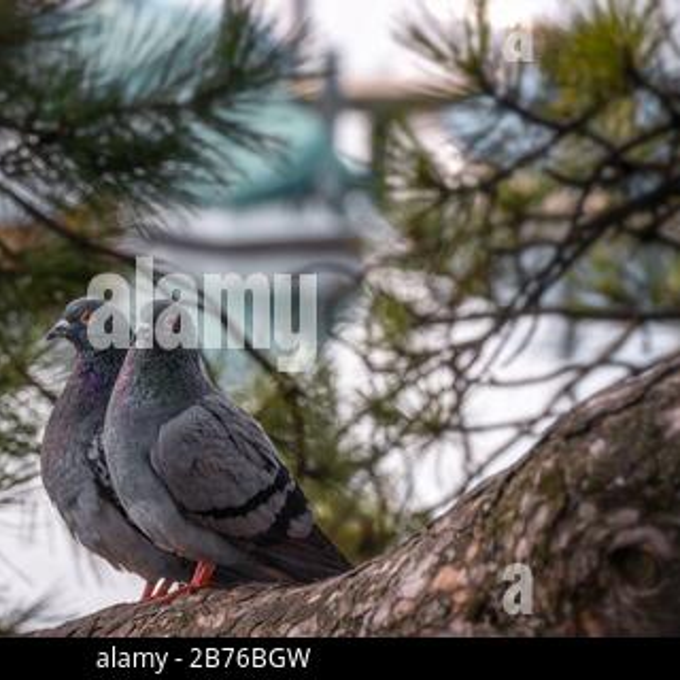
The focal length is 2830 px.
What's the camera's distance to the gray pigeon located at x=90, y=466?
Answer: The camera is 247.8 centimeters from the gray pigeon located at x=90, y=466.
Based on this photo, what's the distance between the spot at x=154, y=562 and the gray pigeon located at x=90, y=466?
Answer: Roughly 11.7 centimeters.
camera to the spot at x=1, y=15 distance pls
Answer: I'd say 306.2 centimeters.
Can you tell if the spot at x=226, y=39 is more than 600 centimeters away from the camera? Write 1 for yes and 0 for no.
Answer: 0
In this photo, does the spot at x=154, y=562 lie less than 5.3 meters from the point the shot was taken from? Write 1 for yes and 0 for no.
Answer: 1
